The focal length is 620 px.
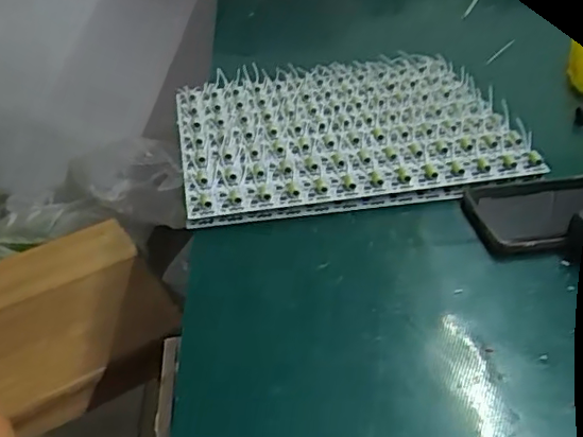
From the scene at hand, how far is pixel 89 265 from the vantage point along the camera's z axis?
0.79 meters

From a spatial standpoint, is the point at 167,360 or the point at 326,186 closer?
the point at 167,360

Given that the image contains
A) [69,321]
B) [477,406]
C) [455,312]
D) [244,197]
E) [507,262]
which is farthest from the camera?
[69,321]

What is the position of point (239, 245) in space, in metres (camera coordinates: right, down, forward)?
(-0.039, 0.020, 0.460)

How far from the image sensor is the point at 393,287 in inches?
15.87

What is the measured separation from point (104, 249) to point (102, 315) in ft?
0.36

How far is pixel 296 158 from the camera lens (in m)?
0.52

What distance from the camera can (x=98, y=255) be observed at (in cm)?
79.7

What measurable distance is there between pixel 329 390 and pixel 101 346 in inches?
16.39

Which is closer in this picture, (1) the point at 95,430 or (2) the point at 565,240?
(2) the point at 565,240

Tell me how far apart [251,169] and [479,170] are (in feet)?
0.61

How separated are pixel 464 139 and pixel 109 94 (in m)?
1.13

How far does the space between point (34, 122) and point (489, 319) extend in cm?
141.7

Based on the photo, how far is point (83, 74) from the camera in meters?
1.45

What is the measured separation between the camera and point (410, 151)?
1.709 ft

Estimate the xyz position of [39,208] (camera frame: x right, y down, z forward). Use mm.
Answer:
(-616, -25, 1518)

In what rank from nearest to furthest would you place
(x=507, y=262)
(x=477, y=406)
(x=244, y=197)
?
(x=477, y=406)
(x=507, y=262)
(x=244, y=197)

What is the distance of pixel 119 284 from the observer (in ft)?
2.43

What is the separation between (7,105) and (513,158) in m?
1.33

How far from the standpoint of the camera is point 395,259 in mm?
429

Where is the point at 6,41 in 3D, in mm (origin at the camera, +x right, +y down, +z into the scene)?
(-634, -394, 1382)

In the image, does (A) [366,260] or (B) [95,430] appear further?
(B) [95,430]

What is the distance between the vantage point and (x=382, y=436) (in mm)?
320
